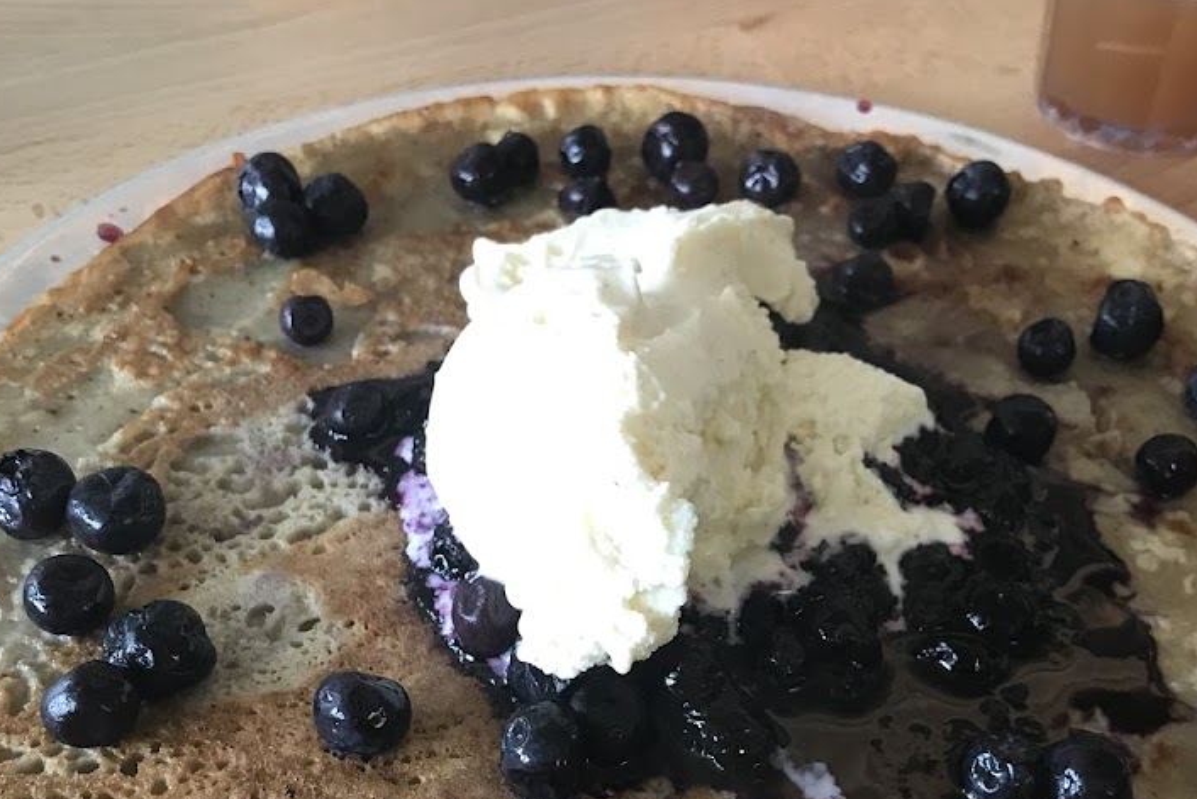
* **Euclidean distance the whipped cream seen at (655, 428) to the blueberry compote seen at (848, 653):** 6 cm
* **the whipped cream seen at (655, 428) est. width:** 10 cm
